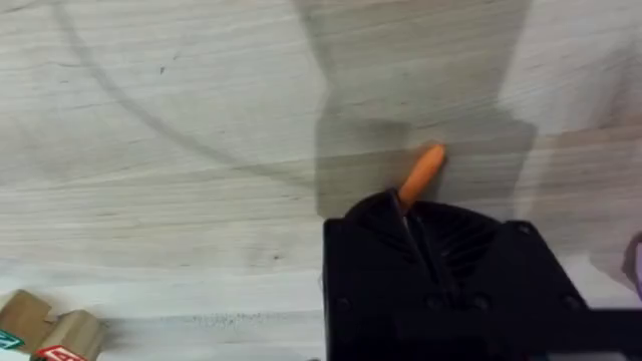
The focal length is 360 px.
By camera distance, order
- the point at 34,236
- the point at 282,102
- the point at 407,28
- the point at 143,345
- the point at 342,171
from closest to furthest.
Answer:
the point at 407,28, the point at 282,102, the point at 342,171, the point at 34,236, the point at 143,345

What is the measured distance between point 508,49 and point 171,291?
0.861 feet

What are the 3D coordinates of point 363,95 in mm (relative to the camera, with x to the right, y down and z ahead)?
(22, -42, 173)

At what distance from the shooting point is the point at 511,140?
7.13 inches

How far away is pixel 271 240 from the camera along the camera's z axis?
0.767 ft

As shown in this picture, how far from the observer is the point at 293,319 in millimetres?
283

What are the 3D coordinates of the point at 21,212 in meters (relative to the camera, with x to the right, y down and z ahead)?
(-0.191, 0.018, 0.235)

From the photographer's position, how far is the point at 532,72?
0.161 meters

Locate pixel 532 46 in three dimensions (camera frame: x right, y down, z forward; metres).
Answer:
(0.091, -0.058, 0.155)

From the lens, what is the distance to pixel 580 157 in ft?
0.603

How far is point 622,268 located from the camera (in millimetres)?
226

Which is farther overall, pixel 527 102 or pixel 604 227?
pixel 604 227

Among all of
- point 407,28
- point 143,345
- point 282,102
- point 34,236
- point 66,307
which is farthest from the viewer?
point 143,345

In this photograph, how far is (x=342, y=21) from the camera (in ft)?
0.508

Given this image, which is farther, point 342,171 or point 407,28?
point 342,171

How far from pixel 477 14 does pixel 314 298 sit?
20.4cm

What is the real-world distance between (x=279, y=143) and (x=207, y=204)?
0.064 meters

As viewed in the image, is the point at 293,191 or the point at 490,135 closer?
the point at 490,135

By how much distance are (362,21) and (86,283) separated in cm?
26.8

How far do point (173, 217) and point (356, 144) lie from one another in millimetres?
124

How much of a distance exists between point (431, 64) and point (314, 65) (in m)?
0.052

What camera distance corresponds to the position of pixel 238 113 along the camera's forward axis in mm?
184

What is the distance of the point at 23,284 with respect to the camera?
0.281m
